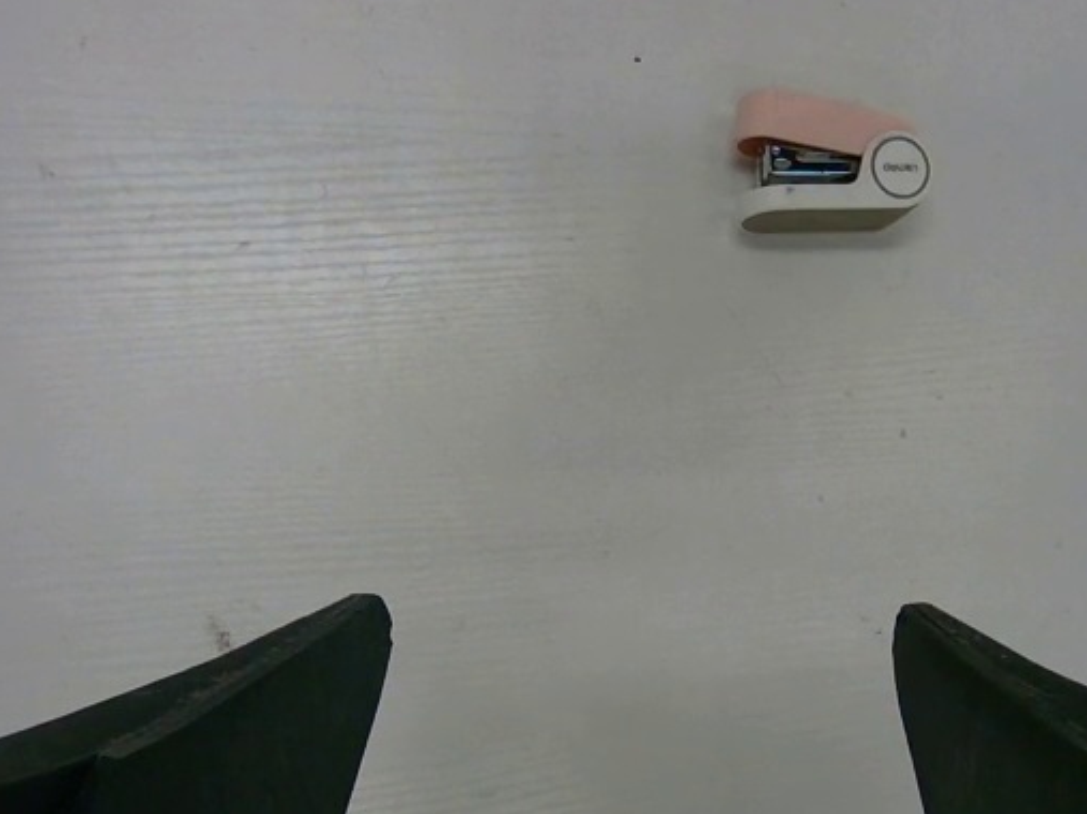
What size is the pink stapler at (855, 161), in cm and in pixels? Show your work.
True span ≈ 5.8 cm
Endpoints: (753, 161), (929, 161)
Span in the image = 929 - 753 = 176 px
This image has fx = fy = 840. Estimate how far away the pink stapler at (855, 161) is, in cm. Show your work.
Depth = focal length × true span / span in the image = 840 × 5.8 / 176 = 27.7 cm
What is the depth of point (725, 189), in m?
0.291
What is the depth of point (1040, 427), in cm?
31.7
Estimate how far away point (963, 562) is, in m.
0.313
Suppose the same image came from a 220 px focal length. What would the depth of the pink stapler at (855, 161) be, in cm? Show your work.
Depth = focal length × true span / span in the image = 220 × 5.8 / 176 = 7.2 cm
